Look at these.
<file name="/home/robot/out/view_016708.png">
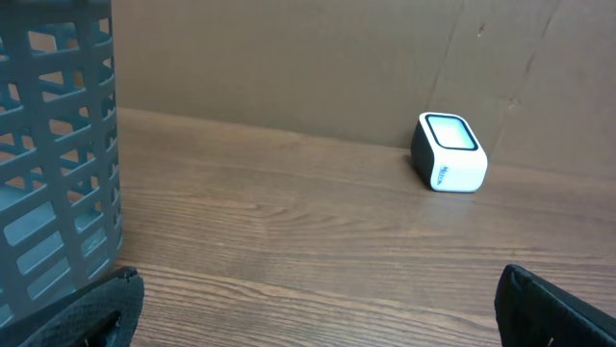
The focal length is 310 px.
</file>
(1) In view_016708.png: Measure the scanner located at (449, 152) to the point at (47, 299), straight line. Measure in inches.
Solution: 18.9
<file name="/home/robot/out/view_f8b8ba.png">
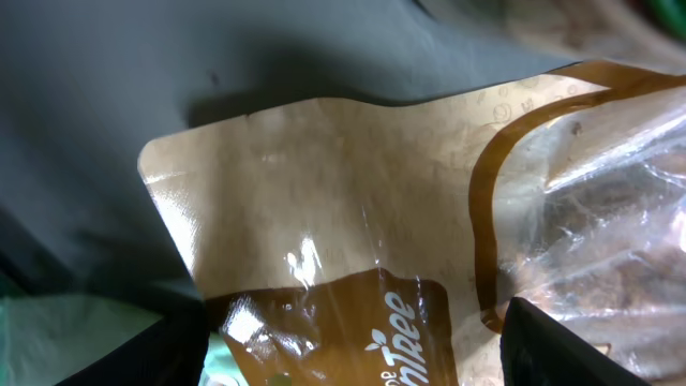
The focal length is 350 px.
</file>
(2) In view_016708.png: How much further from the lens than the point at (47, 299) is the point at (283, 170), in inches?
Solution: 11.6
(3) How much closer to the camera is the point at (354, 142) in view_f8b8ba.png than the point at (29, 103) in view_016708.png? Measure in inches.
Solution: 2.2
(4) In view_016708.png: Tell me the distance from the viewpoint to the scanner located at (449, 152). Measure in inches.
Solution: 18.5
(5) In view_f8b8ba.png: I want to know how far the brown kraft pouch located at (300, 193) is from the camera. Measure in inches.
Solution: 3.8
